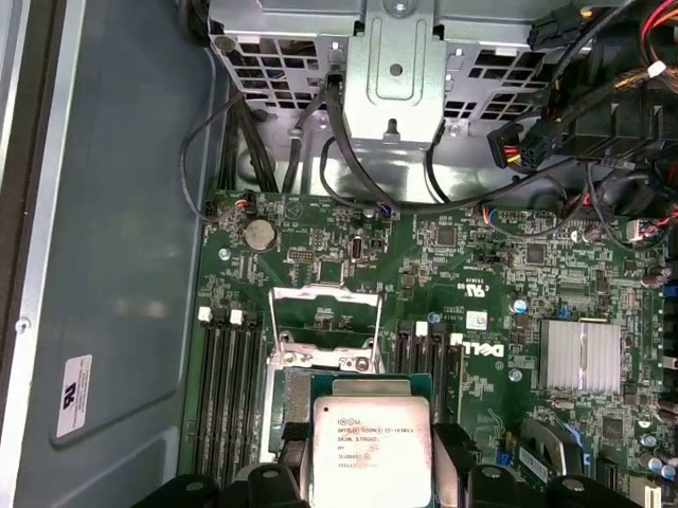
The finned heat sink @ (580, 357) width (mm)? 46 millimetres
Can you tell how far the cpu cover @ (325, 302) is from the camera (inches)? 10.8 inches
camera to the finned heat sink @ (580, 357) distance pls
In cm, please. 25.2 centimetres
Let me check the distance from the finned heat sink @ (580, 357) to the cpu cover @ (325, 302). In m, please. 0.160 metres
